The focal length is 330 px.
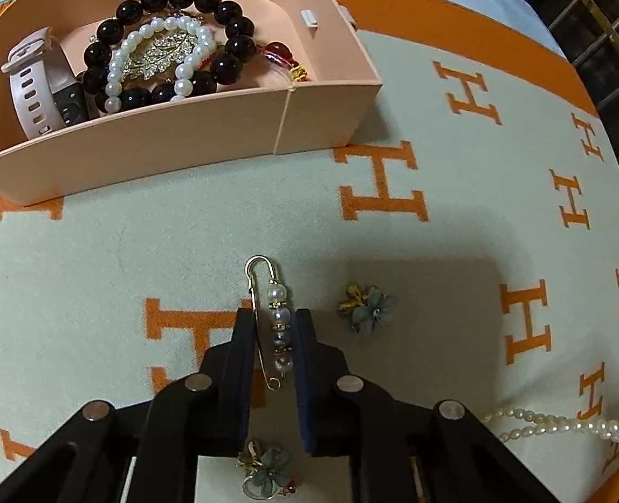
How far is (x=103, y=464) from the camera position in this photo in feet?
0.154

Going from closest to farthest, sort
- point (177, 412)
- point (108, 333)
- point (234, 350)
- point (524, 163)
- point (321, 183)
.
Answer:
point (177, 412) < point (234, 350) < point (108, 333) < point (321, 183) < point (524, 163)

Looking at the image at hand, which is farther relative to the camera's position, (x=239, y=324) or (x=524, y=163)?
(x=524, y=163)

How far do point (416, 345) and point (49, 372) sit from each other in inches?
6.47

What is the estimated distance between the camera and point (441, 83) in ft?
0.602

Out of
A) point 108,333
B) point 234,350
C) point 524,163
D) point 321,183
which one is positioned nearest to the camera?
point 234,350

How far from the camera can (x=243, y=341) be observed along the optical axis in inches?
3.77

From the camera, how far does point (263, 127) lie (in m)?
0.121

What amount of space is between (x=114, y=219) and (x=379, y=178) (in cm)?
12.4

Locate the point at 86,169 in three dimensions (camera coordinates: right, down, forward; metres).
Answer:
(-0.088, -0.032, 0.107)

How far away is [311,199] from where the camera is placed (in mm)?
146

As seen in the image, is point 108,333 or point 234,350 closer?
point 234,350

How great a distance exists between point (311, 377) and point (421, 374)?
81 mm

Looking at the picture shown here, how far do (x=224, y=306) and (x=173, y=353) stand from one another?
0.092ft

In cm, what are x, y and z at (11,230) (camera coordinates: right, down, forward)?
(-14.1, -0.9, 11.0)

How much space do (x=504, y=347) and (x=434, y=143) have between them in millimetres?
118

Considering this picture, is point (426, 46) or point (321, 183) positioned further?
point (426, 46)

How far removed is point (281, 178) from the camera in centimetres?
14.5

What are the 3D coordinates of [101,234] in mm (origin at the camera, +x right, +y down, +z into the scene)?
(-89, -7, 122)

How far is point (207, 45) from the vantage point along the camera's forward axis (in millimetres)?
124

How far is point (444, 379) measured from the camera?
0.467 feet

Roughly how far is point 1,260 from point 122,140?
9.1 centimetres

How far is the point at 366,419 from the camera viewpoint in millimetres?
66
